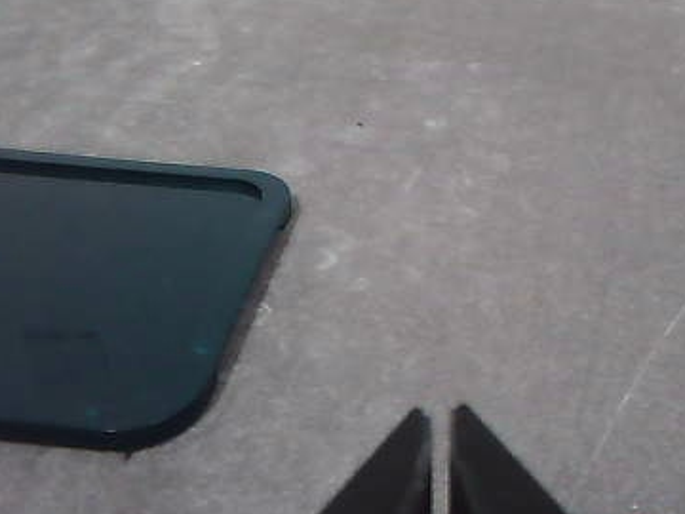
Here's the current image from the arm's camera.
Prompt: From the camera, how far is pixel <139, 56>? Tell me briefly.
Response: Approximately 53.1 centimeters.

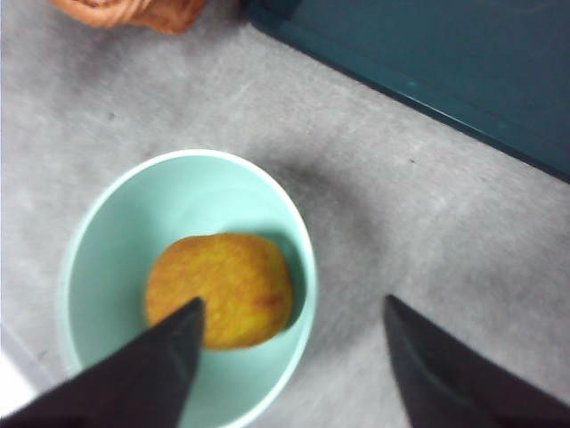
Prompt: From the camera, how far is pixel <285, 140>? Tell me briefly.
Response: Approximately 23.2 centimeters.

